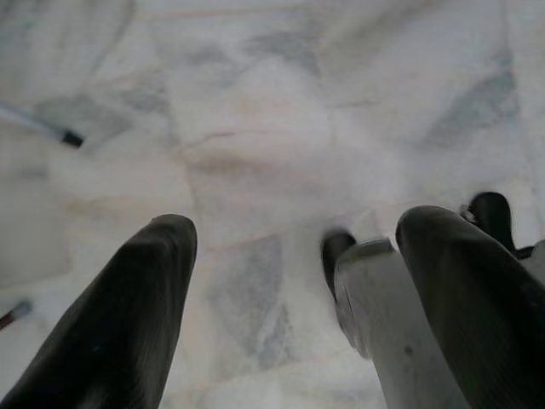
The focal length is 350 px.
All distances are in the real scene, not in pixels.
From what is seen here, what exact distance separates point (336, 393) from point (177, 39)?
70.3cm

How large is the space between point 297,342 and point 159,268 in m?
0.615

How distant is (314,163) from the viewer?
24.19 inches

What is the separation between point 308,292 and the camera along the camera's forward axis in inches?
24.67

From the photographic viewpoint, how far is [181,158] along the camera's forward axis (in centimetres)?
63.1

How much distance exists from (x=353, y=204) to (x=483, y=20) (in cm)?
37.8

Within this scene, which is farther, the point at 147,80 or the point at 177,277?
the point at 147,80

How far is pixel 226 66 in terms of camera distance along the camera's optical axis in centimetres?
61.4

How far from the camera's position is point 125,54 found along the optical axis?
2.058ft

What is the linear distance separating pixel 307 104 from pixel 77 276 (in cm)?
53.8

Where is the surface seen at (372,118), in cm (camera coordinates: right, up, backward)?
(16.8, 15.0, -60.2)

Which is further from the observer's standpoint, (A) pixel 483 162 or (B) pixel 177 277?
(A) pixel 483 162

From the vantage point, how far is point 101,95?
2.087 ft

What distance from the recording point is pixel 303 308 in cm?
62.9

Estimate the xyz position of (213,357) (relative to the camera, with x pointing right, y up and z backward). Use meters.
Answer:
(-0.117, -0.286, -0.646)

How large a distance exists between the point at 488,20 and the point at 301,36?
1.036ft

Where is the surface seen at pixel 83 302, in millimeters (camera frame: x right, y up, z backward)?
(-33, -17, -60)

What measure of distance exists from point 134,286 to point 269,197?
0.562m

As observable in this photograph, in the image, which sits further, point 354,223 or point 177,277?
point 354,223

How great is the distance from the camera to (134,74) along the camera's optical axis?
62.8 centimetres

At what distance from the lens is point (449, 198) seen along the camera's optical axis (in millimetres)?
604
